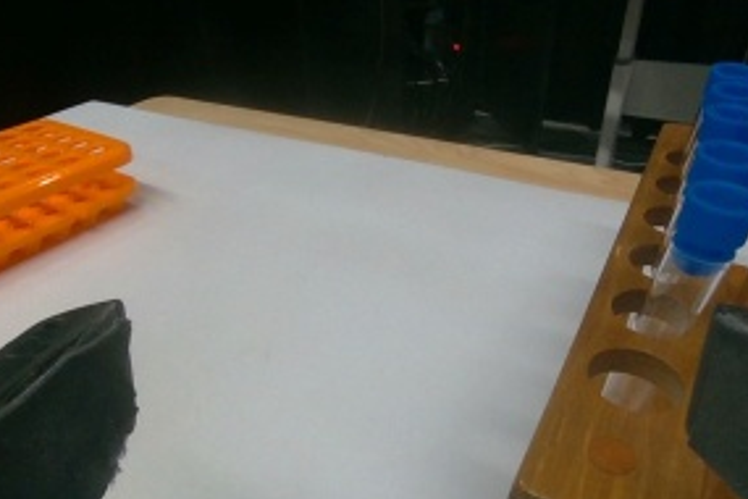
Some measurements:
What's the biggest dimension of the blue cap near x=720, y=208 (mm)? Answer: 22
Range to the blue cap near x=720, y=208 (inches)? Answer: 5.3
